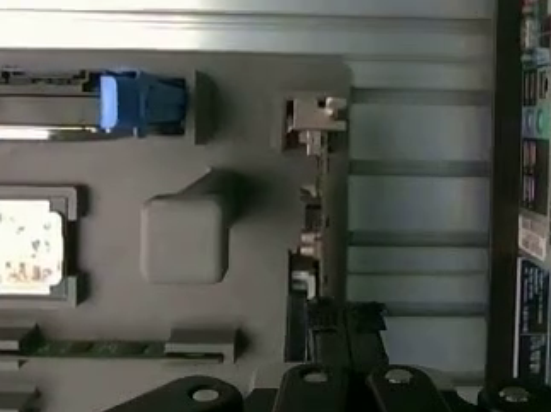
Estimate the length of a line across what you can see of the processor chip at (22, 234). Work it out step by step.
Real size ≈ 4.9 cm
Endpoints: (22, 201), (22, 293)
Size in the image = 293 − 201 = 92 px
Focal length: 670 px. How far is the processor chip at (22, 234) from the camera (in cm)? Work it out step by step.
Depth = focal length × real size ÷ size in the image = 670 × 4.9 ÷ 92 = 35.7 cm
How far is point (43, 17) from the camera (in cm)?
37.3
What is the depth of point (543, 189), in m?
0.328
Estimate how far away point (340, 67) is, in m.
0.369
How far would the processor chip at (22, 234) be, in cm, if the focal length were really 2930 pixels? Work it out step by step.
Depth = focal length × real size ÷ size in the image = 2930 × 4.9 ÷ 92 = 156.1 cm
